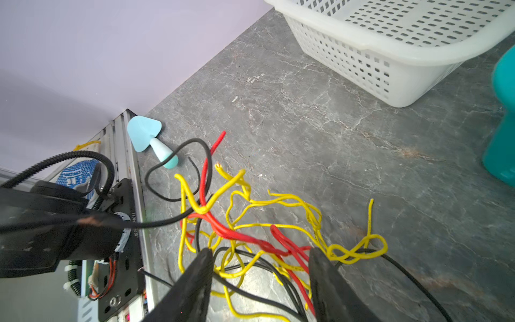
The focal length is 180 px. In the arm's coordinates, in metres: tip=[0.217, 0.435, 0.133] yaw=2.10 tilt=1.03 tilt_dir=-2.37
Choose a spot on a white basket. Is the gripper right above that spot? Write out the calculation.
White basket: at (394, 45)
Where the gripper would land: (300, 261)
Gap right in the picture ≈ 0.105 m
Gap up in the picture ≈ 0.131 m
Picture right, in the arm's axes = (cos(yaw), sin(yaw)) = (cos(2.10), sin(2.10)) = (-0.505, 0.863)
Picture up, in the arm's axes = (-sin(yaw), cos(yaw)) = (-0.863, -0.505)
Move = gap right × picture right + gap up × picture up = 0.105 × (-0.505, 0.863) + 0.131 × (-0.863, -0.505) = (-0.166, 0.024) m
New position = tip + move = (0.217, 0.435) + (-0.166, 0.024) = (0.051, 0.459) m
Length of the move = √((-0.166)² + 0.024²) = 0.168 m
Lined up (within 0.02 m)? 0.168 ≥ 0.02, so no
